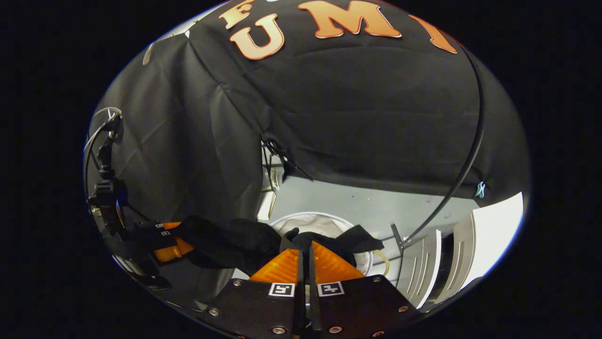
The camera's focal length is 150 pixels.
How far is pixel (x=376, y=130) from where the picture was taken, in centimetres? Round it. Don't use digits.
Seventy-three centimetres.

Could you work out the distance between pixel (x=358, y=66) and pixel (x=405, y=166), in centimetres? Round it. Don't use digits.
Seventy-five centimetres.

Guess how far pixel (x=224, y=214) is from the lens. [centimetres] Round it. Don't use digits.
Ninety-two centimetres.

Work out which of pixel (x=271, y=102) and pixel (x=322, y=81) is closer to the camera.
Pixel (x=322, y=81).

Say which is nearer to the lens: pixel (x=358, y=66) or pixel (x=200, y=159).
Pixel (x=358, y=66).

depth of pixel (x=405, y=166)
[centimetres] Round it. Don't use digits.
Eighty-four centimetres.

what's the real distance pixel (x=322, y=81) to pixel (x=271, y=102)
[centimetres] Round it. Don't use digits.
Thirty-seven centimetres.

